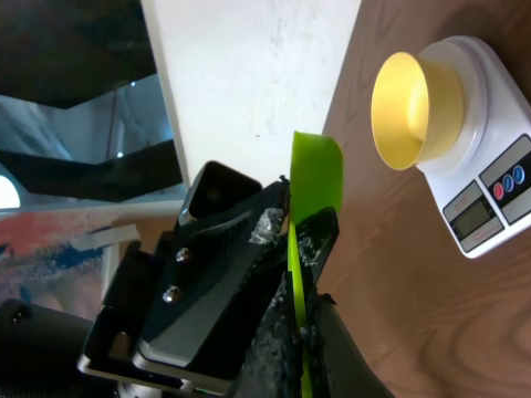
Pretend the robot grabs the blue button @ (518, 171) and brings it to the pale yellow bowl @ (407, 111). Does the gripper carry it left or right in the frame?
left

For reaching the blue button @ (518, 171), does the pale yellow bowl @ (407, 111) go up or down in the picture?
down

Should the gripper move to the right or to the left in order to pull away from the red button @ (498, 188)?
left

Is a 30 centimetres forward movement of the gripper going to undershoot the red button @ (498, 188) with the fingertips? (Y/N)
N

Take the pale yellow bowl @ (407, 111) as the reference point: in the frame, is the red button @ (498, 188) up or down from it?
down

